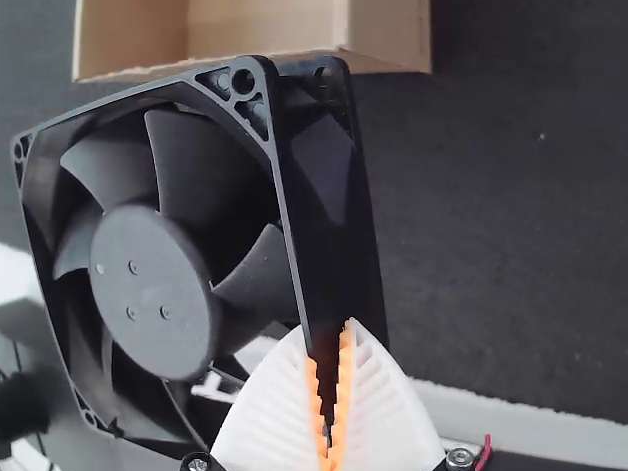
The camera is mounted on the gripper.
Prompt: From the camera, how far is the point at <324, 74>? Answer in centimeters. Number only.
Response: 14.0

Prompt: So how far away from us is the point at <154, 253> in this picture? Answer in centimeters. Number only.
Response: 14.3

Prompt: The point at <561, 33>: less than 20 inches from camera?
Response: yes

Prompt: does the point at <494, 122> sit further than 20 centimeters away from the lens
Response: yes

